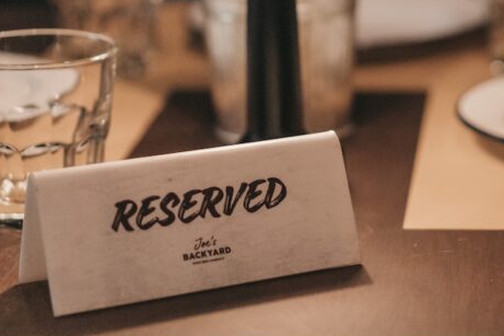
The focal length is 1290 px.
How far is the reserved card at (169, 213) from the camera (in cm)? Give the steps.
Edges: (19, 250), (350, 194)
Physical size ~ 21.7 cm
Size in pixels = sqrt((350 - 19)**2 + (250 - 194)**2) = 336 px
Distance from the camera = focal length * physical size / size in pixels = 1290 * 21.7 / 336 = 83.3 cm
